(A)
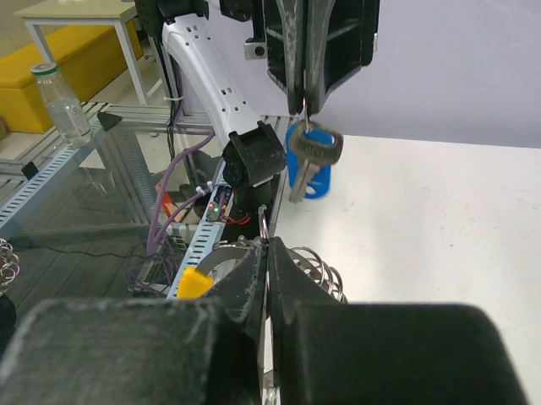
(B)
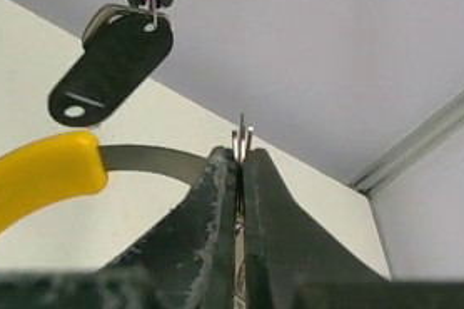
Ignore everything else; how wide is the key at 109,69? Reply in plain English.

Width-wise, the key at 109,69 comes in at 2.1 cm.

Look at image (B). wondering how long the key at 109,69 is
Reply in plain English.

The actual length of the key at 109,69 is close to 4.5 cm.

